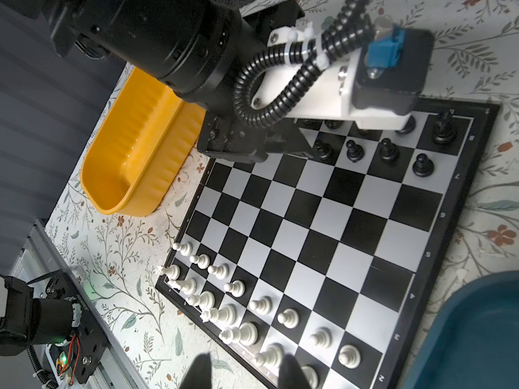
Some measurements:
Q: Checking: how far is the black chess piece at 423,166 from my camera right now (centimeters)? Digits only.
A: 24.5
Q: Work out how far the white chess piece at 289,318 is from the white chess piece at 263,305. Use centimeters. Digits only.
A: 2.8
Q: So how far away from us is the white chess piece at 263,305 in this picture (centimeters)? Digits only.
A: 28.2
